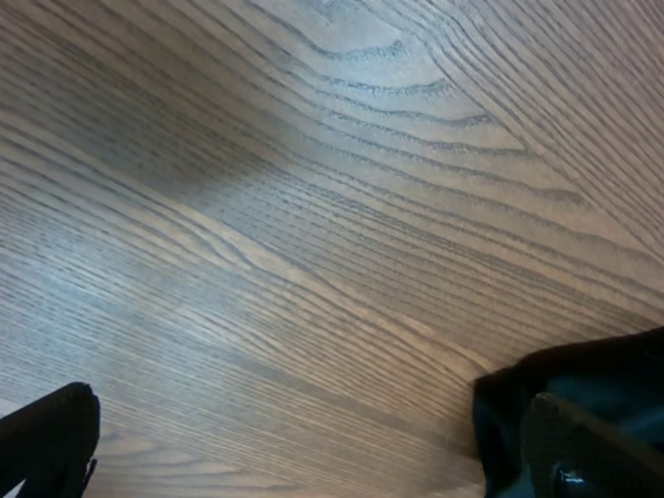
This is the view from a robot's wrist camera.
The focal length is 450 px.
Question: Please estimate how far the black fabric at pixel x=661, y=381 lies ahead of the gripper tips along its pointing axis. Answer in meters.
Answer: about 0.171 m

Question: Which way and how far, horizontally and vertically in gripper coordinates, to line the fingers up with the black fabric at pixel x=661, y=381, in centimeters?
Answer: 24.5 cm right, then 14.9 cm down

